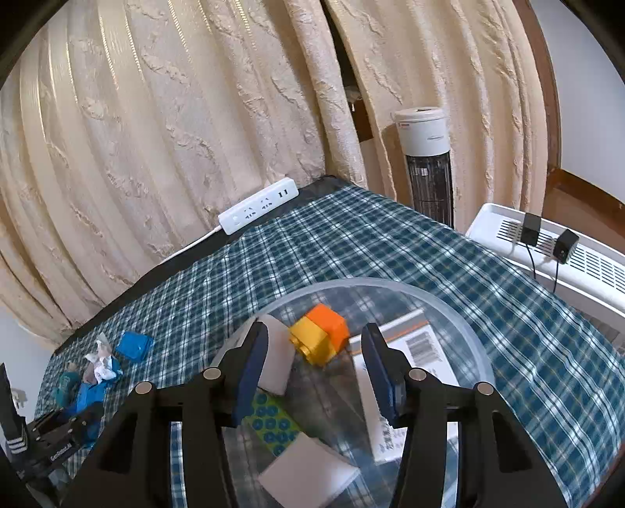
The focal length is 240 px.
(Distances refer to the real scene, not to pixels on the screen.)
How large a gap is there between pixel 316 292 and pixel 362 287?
0.044 m

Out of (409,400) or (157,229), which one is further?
(157,229)

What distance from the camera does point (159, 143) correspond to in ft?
1.212

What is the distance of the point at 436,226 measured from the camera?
0.279m

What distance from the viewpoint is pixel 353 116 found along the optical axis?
18.28 inches

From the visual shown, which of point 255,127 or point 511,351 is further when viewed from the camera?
point 255,127

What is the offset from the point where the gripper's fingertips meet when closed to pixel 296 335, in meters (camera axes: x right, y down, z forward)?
(-0.015, 0.020, 0.061)

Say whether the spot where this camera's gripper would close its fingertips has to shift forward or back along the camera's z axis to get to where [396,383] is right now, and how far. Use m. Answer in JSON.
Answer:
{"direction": "back", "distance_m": 0.060}

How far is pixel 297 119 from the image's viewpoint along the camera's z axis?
1.474 feet

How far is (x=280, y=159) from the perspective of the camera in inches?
19.03

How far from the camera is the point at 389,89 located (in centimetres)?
45.4

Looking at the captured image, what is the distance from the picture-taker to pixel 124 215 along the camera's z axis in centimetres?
40.3

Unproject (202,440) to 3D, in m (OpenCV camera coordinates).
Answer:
(-0.028, 0.045, 0.045)

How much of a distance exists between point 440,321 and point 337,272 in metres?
0.141

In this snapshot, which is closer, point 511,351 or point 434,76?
point 511,351

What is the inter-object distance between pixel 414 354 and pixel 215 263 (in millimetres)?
370

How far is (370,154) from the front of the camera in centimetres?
50.5

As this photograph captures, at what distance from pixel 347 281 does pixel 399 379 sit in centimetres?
15.3

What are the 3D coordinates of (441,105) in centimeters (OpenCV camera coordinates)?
(30.2, -37.7, 41.5)

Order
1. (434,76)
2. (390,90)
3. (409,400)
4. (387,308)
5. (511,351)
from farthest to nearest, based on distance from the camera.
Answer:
1. (390,90)
2. (434,76)
3. (387,308)
4. (511,351)
5. (409,400)

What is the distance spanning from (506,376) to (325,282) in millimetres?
183

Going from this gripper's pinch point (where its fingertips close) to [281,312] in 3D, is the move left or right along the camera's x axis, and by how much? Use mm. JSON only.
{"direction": "left", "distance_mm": 32}

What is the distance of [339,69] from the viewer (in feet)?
1.203

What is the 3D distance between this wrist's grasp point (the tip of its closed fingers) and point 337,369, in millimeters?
81

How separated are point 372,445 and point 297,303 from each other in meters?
0.149

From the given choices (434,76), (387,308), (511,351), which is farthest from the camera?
(434,76)

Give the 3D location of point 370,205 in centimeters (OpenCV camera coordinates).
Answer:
(9.4, -9.6, 37.6)
